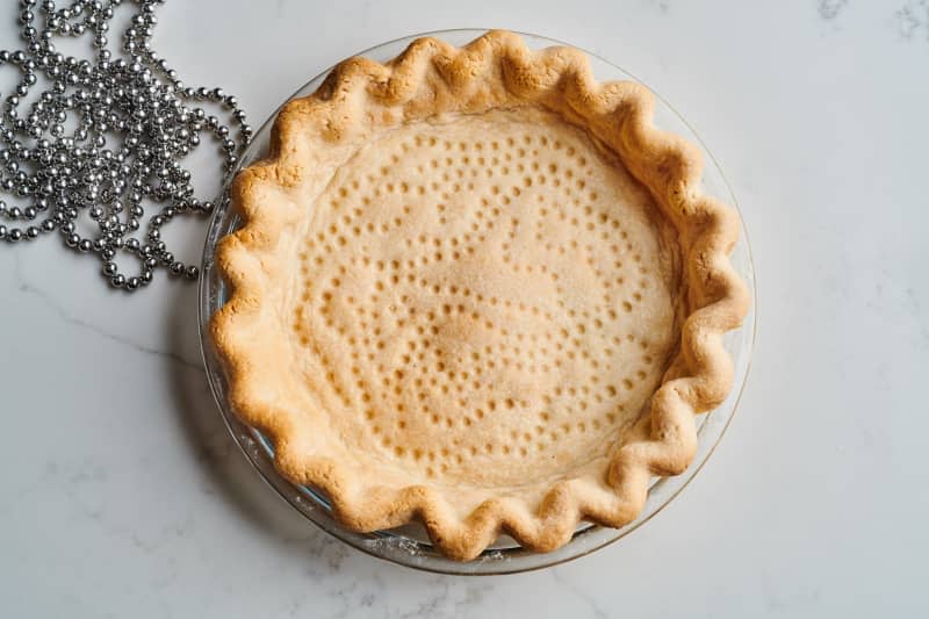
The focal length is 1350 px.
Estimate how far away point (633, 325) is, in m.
0.597
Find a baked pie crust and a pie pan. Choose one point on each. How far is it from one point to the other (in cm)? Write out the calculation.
Baked pie crust: pixel (475, 296), depth ≈ 59.3 cm
Pie pan: pixel (413, 537), depth ≈ 58.9 cm
Gap in the image plane ≈ 10.8 cm
Depth gap = 59.3 - 58.9 = 0.4 cm
Straight-line distance = sqrt(gap in the image plane^2 + depth gap^2) = sqrt(10.8^2 + 0.4^2) = 10.8 cm
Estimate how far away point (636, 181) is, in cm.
61.1
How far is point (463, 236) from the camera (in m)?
0.601
